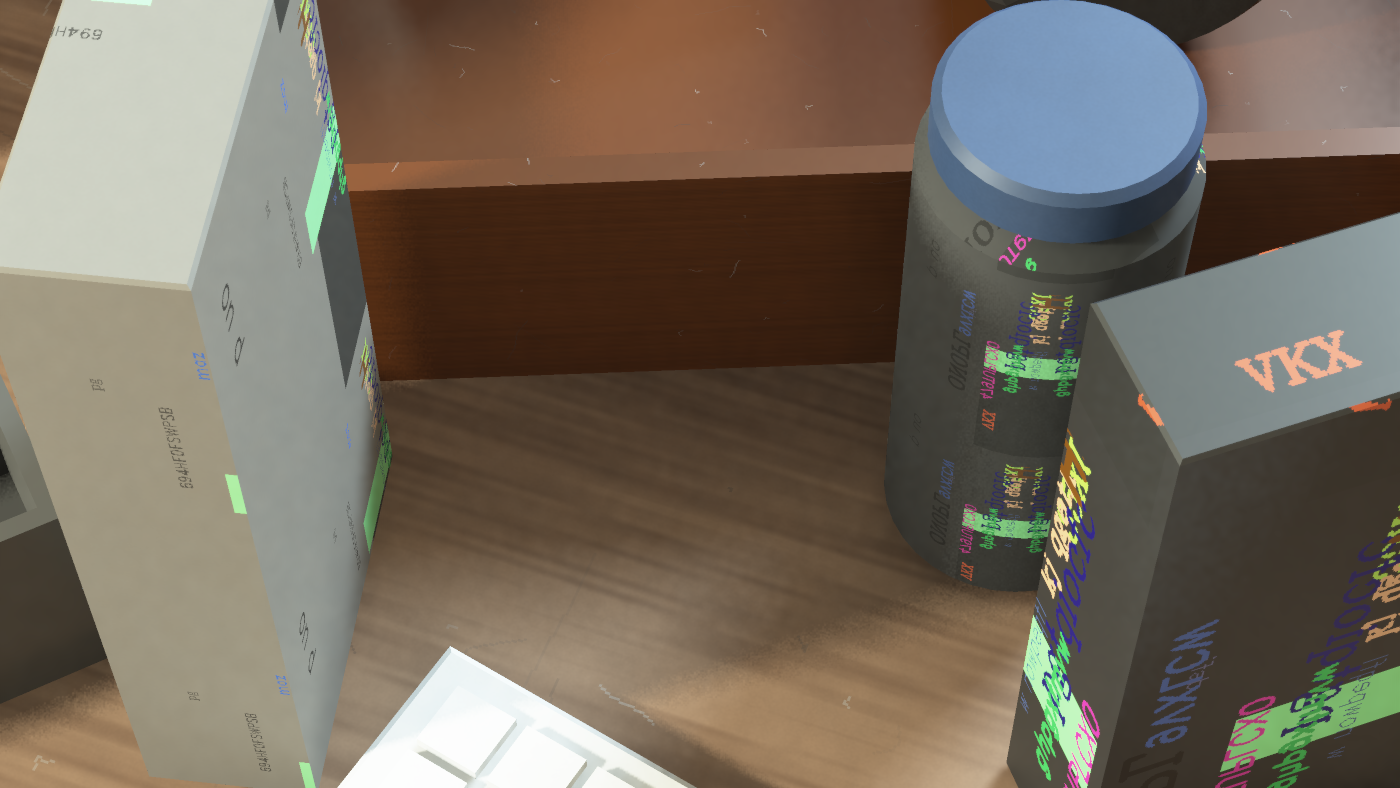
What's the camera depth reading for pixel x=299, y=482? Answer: It's about 58.4 cm away.
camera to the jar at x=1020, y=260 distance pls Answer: 56.1 cm from the camera.
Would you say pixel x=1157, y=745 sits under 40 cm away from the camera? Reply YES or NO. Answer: NO.
